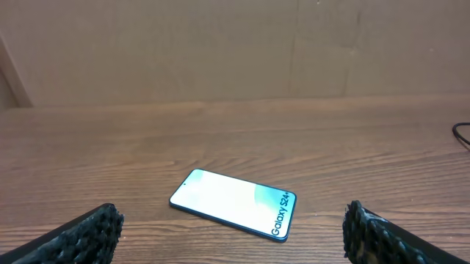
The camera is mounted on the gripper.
Input: If I'm looking through this camera, how far away is the phone, in cm?
Output: 30.0
Input: The length of the phone is what, in cm?
Output: 15.5
